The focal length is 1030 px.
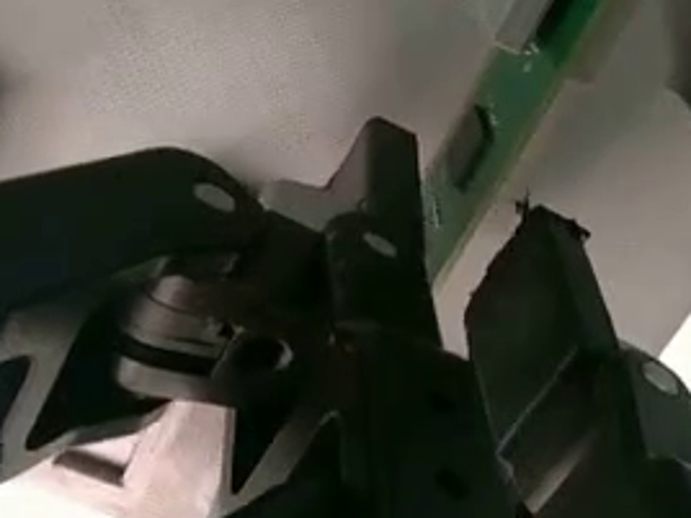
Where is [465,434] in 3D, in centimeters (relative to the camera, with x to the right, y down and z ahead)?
(1.1, 1.5, 9.0)

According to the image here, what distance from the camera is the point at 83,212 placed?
0.103 m

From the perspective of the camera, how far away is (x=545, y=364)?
12.9cm

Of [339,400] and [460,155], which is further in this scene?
[460,155]

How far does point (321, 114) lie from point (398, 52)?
0.016 meters

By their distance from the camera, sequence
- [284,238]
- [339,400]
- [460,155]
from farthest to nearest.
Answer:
[460,155] > [284,238] > [339,400]

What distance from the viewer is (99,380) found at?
0.105 m

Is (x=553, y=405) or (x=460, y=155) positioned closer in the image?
(x=553, y=405)

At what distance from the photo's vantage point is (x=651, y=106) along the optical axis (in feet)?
0.512

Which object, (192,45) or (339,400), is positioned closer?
(339,400)

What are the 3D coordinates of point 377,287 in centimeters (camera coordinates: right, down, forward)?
(0.4, 0.3, 11.2)

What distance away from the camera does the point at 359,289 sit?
0.110m

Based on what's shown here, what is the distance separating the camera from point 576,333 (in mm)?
127

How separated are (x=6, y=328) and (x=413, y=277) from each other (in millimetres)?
48

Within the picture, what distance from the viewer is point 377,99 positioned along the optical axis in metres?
0.158

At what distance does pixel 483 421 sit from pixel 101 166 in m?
0.049

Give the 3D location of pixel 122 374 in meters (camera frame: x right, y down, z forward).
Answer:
(-0.023, 0.012, 0.106)

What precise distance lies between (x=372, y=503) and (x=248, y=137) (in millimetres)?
93

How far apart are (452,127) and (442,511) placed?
89 mm

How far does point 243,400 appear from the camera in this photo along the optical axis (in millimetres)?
112

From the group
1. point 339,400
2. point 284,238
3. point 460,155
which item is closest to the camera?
point 339,400

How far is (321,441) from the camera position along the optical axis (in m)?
0.097

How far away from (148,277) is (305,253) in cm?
2.2
